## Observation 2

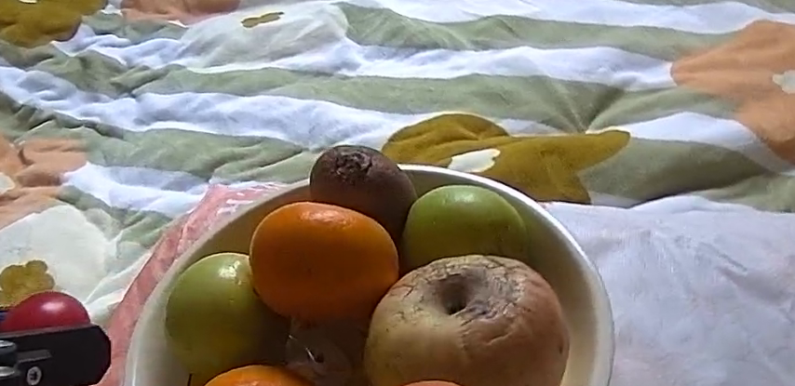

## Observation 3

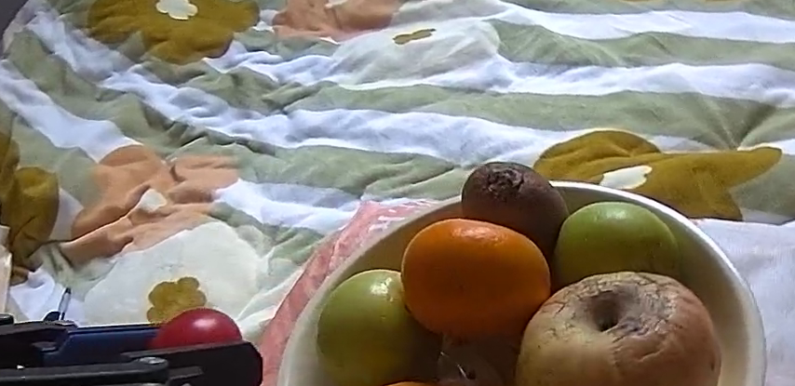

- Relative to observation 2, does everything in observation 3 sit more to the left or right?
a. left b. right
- b. right
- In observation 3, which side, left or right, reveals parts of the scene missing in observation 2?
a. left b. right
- a. left
